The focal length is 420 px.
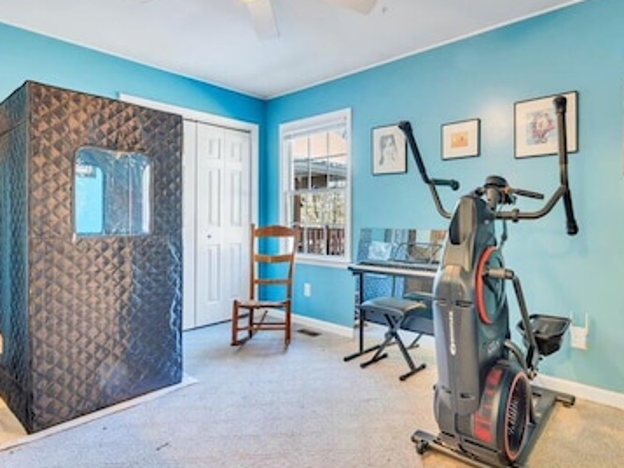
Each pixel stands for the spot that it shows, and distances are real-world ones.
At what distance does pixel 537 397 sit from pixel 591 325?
1.81 feet

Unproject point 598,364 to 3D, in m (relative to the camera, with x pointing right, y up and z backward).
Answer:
(1.76, -0.79, -2.38)

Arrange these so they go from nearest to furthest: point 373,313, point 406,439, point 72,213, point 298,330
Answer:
point 406,439
point 72,213
point 373,313
point 298,330

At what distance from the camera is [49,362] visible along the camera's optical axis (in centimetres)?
244

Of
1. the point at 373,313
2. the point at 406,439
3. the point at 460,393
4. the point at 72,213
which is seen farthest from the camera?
the point at 373,313

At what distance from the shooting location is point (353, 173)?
389 centimetres

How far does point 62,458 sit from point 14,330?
2.57 feet

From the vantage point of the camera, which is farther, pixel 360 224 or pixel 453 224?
pixel 360 224

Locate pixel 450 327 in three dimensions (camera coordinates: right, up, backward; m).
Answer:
(0.61, -0.40, -1.76)

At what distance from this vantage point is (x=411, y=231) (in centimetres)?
340

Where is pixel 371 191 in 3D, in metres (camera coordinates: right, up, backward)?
(0.56, 0.39, -3.74)

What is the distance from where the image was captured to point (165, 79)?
4.05 m

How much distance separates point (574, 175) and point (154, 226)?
266 centimetres

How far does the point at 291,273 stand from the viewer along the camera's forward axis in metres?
3.83

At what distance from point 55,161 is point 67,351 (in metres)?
1.02

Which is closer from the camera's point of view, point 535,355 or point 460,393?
point 460,393

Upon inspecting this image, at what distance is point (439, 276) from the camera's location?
1.82 meters

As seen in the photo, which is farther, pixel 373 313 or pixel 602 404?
pixel 373 313

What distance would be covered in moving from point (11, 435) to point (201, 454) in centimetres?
101

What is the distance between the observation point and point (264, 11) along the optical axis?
218cm

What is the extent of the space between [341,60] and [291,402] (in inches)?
107

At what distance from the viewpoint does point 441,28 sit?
2.90 metres

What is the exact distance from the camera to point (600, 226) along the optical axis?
2.34m
